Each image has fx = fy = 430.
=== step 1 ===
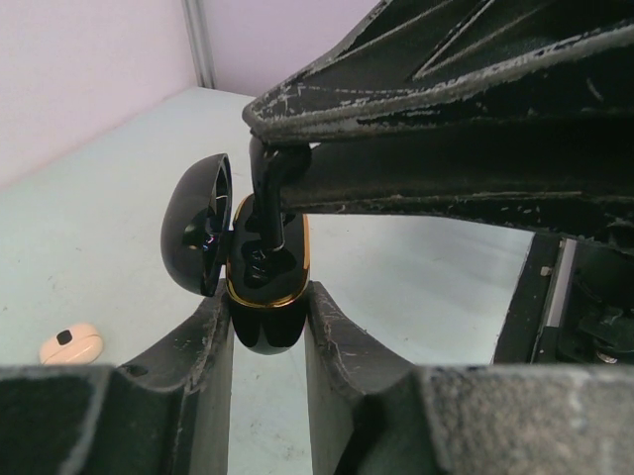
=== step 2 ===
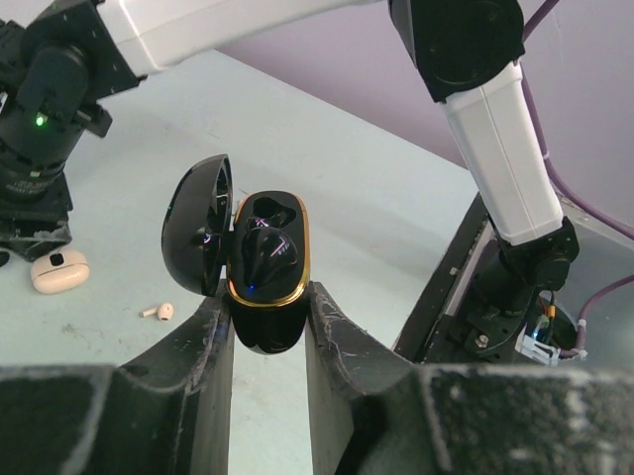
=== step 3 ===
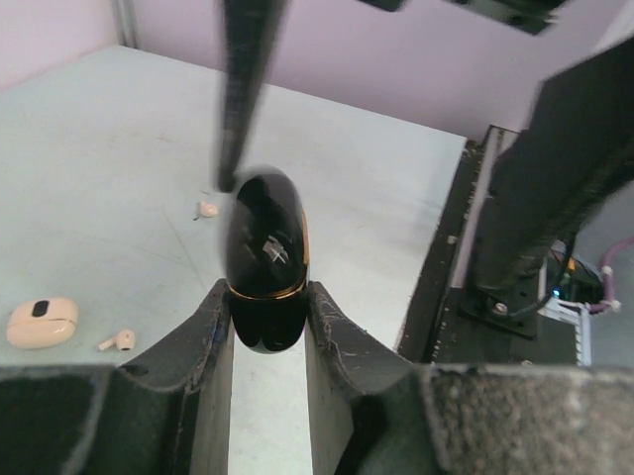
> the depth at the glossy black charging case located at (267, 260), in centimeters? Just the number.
11
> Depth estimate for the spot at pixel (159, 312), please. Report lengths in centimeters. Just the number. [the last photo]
38
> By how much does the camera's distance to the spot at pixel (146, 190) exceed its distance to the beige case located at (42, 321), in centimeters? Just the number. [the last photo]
17
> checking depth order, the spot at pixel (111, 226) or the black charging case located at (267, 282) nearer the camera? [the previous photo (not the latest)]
black charging case located at (267, 282)
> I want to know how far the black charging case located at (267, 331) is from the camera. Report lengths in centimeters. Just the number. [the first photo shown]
11
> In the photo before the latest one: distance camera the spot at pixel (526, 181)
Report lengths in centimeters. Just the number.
36
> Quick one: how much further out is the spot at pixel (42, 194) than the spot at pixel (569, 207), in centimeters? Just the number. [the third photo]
36
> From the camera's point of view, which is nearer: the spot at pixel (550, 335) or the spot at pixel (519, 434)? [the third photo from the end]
spot at pixel (519, 434)
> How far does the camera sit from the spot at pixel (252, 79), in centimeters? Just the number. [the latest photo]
11
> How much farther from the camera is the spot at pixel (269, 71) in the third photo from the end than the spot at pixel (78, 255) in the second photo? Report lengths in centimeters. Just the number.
42
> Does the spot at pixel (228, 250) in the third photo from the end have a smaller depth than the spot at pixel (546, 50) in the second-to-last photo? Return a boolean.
True
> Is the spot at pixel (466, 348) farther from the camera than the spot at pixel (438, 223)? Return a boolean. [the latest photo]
False
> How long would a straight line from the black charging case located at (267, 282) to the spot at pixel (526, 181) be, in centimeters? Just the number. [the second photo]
31
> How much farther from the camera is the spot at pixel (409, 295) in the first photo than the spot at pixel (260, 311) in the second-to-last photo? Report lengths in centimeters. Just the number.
33
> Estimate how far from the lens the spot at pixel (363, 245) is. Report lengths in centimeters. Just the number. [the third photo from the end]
50
